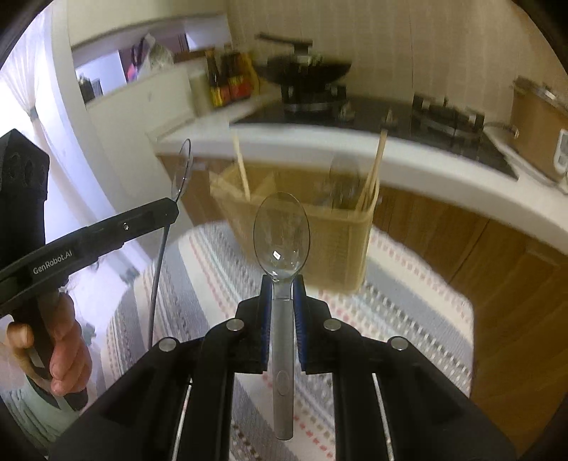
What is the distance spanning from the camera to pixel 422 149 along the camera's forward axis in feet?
1.026

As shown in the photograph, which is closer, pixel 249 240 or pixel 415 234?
pixel 249 240

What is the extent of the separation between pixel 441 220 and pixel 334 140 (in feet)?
0.831

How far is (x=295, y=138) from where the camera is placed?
0.394 meters

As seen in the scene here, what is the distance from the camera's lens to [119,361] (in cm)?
23.5

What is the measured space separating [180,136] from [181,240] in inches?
14.39

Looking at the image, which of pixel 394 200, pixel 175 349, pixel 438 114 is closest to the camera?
pixel 175 349

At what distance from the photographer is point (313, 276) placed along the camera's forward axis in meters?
0.275

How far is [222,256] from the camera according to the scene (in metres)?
0.361

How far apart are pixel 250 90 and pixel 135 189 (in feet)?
2.117

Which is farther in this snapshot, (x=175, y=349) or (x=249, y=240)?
(x=249, y=240)

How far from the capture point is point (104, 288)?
3.725ft

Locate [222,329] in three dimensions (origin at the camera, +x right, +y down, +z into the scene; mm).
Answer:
(-22, 37, 73)

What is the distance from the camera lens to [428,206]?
335 mm

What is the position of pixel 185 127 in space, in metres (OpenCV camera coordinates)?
(-0.347, -0.366, 0.660)

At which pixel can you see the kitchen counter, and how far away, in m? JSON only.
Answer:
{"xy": [461, 170], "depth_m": 0.260}

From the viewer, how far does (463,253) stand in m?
0.347

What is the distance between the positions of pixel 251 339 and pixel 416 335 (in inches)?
9.41

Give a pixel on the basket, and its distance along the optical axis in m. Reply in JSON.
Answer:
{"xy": [330, 244], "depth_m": 0.215}
